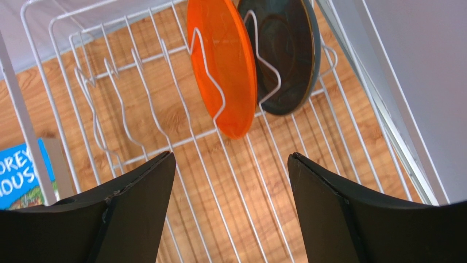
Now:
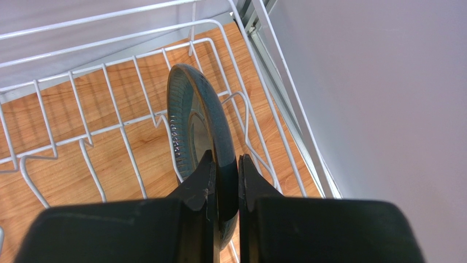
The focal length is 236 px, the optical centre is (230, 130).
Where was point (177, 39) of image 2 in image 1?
out of view
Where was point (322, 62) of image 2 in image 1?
out of view
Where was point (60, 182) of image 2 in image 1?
[164, 82]
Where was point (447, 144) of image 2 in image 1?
out of view
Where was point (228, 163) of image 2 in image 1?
on the gripper
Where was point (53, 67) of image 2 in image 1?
out of view
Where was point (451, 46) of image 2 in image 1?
out of view
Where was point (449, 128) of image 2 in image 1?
out of view
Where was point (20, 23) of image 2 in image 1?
out of view
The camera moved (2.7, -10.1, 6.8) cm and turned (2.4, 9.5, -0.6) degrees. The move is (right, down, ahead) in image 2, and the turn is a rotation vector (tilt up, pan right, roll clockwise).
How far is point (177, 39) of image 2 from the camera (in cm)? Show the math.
Match in image 1: out of view, so can't triangulate
Estimated depth: about 26.5 cm
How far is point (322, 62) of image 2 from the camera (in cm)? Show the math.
Match in image 1: out of view, so can't triangulate
Estimated depth: about 24.8 cm
